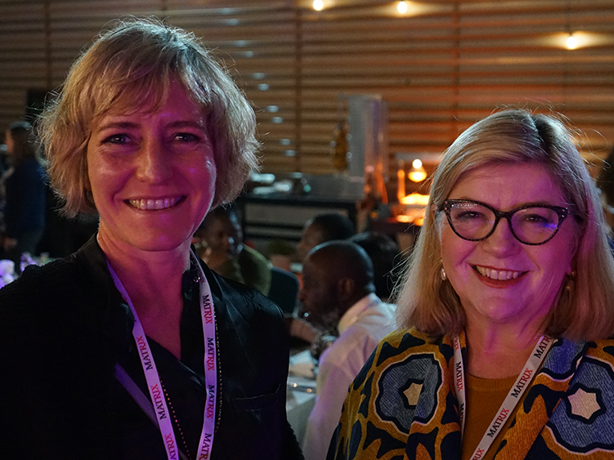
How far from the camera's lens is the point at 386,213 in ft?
24.1

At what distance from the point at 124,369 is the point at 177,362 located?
0.10 m

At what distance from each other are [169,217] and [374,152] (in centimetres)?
706

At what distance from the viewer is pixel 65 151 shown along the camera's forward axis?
135cm

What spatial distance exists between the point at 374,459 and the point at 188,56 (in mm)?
894

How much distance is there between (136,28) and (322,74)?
851 cm

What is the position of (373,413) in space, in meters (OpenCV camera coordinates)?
(0.14, 0.39, 1.52)

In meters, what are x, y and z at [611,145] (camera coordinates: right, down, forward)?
(3.42, -0.96, 7.76)

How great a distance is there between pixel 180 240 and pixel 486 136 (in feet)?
2.13

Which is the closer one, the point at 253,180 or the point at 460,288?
the point at 460,288

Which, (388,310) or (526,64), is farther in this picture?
(526,64)

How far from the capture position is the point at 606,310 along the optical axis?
1408 mm

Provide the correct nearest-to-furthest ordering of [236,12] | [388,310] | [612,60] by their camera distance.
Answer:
1. [388,310]
2. [612,60]
3. [236,12]

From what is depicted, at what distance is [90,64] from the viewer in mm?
1291

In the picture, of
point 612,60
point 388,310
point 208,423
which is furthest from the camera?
point 612,60

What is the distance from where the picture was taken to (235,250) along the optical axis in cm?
440

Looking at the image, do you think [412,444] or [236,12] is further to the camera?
[236,12]

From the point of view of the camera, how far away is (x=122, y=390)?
124cm

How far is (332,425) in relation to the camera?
2591mm

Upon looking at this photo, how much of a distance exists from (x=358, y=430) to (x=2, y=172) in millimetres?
6713

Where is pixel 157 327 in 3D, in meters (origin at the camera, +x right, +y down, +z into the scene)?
(-0.29, 0.19, 1.38)

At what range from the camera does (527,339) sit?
1481 millimetres

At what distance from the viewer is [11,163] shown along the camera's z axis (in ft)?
21.6
